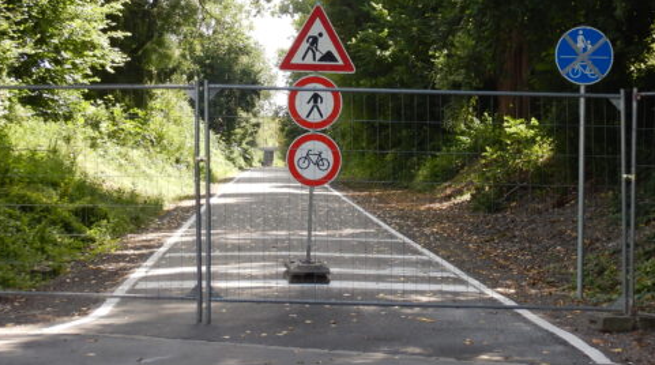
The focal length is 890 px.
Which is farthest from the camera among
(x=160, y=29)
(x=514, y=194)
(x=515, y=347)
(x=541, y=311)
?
(x=160, y=29)

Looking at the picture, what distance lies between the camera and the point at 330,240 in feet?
45.2

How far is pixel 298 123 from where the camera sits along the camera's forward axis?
9.51m

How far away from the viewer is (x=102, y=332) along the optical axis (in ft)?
25.2

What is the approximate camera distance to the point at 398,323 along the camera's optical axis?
8.30 meters

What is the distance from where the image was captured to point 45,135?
13.7 m

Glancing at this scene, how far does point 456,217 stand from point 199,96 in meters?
11.9

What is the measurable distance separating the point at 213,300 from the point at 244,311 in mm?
836

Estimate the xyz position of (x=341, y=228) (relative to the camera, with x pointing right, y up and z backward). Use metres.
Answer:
(0.26, -0.85, -16.67)

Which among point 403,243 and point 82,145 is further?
point 403,243

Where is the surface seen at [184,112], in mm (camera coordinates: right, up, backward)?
(-5919, 2913, -36968)

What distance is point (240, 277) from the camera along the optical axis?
35.2 ft

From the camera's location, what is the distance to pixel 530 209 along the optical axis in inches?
596

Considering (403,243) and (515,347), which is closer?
(515,347)

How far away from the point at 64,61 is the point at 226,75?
132 feet

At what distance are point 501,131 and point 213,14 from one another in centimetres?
2015

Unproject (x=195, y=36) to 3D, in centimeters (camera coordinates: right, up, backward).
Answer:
(-590, 654, -3966)

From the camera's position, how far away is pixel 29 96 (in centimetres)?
2454

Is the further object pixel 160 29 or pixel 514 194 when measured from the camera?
pixel 160 29

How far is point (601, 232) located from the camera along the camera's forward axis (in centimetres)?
1369

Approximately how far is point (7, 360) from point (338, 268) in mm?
5643

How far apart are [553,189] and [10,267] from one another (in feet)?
24.4

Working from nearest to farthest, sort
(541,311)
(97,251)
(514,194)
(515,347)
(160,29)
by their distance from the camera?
(515,347) → (541,311) → (97,251) → (514,194) → (160,29)
